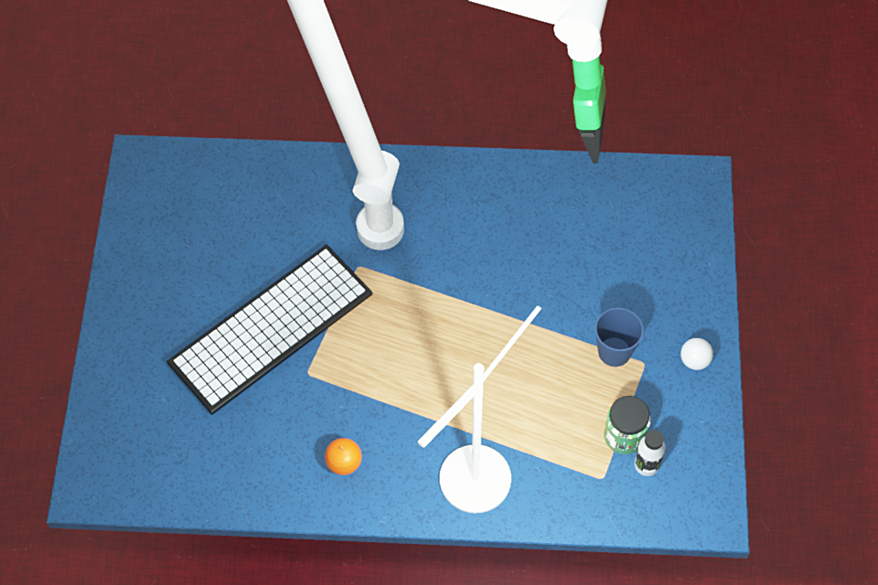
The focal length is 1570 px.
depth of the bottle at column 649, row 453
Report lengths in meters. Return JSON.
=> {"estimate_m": 2.55}
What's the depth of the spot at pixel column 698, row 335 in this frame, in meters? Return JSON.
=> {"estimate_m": 2.75}
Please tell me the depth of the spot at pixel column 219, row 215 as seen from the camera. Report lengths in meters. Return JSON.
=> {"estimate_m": 2.88}
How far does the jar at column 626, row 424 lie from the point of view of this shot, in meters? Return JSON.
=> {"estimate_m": 2.57}
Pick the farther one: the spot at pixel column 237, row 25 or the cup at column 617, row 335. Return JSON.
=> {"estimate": "spot at pixel column 237, row 25"}
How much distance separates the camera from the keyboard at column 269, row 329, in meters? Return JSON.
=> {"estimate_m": 2.75}
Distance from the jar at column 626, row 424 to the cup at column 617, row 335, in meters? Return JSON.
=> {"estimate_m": 0.22}
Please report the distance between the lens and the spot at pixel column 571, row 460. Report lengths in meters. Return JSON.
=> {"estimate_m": 2.64}
